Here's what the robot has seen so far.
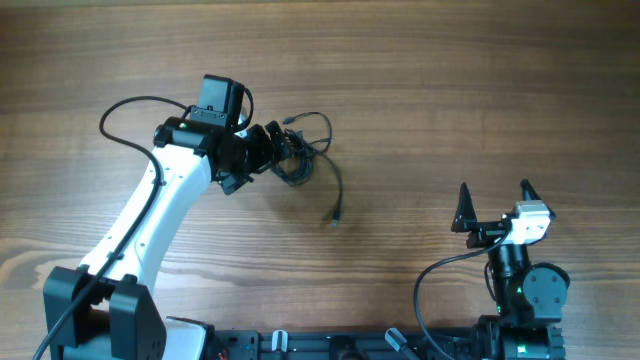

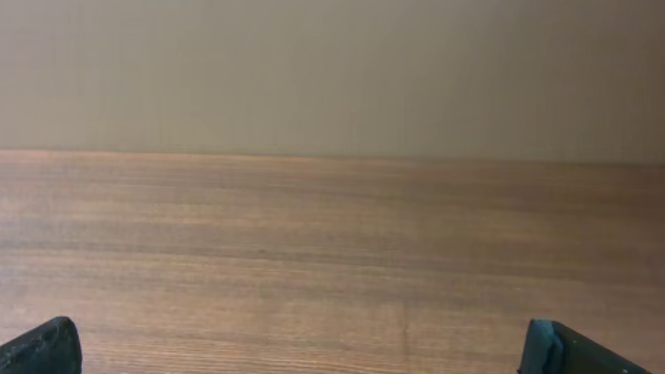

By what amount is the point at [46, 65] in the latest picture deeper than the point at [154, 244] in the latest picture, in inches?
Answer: Approximately 5.4 in.
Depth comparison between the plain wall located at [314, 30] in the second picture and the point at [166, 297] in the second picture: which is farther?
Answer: The plain wall located at [314, 30] in the second picture.
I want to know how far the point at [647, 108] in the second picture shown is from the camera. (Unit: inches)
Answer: Approximately 23.9 in.
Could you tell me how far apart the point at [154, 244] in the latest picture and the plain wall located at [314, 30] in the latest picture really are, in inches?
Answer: Approximately 12.3 in.
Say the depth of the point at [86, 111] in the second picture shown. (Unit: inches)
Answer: Approximately 23.9 in.
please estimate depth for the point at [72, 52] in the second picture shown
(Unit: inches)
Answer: Approximately 22.4 in.
